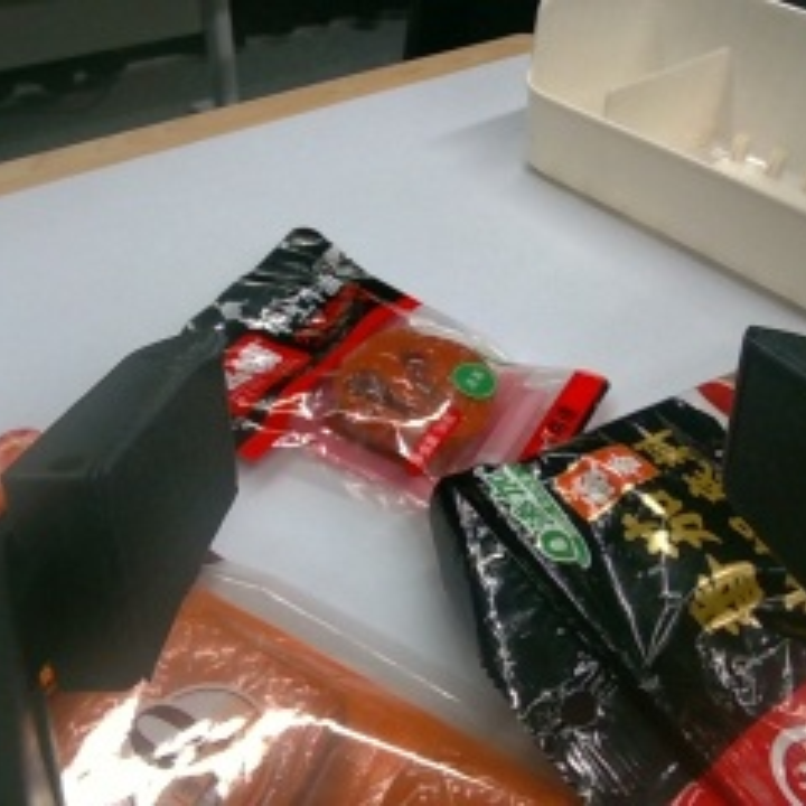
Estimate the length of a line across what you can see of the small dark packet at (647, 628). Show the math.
Actual size ≈ 9.4 cm
Edge pixels: (555, 452), (714, 756)
Apparent size = √((714 - 555)² + (756 - 452)²) = 343 px
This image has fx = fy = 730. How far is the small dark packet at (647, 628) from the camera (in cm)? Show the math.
Depth = focal length × actual size / apparent size = 730 × 9.4 / 343 = 20.0 cm
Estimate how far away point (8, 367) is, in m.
0.282
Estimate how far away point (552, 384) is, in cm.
28.4
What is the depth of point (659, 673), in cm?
18.5
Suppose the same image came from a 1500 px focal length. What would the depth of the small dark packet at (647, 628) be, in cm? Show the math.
Depth = focal length × actual size / apparent size = 1500 × 9.4 / 343 = 41.1 cm
